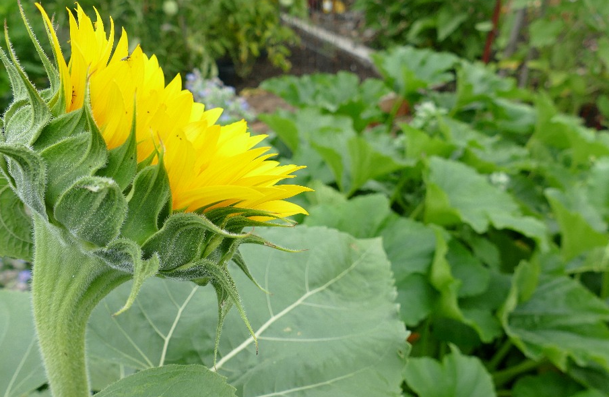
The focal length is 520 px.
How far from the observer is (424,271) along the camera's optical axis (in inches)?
46.6

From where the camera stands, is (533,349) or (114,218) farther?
(533,349)

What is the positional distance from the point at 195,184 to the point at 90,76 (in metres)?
0.11

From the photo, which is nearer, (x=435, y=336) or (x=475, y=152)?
(x=435, y=336)

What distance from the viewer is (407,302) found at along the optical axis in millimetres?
1161

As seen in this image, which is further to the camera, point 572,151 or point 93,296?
point 572,151

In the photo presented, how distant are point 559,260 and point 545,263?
0.03 m

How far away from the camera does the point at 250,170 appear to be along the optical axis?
0.39 meters

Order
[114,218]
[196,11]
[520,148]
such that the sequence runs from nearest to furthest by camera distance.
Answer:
[114,218]
[520,148]
[196,11]

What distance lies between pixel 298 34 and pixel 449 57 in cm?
247

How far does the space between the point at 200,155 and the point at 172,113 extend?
0.12 feet

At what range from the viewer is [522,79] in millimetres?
2915

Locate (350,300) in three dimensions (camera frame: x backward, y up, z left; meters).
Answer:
(-0.64, -0.13, -0.06)

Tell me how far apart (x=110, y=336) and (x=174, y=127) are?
0.31 m

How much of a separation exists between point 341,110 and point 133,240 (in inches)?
64.7

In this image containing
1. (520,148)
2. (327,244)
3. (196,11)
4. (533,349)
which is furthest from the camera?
(196,11)

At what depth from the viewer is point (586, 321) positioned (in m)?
1.23

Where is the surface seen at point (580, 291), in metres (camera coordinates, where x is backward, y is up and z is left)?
(-1.26, -0.22, -0.65)

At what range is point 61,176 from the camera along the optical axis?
1.13 ft

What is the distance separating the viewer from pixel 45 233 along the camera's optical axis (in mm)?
404

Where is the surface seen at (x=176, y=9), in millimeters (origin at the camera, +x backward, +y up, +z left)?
(-3212, 1166, 793)

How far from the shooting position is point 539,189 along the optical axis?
1763 mm

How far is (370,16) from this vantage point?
4013 millimetres
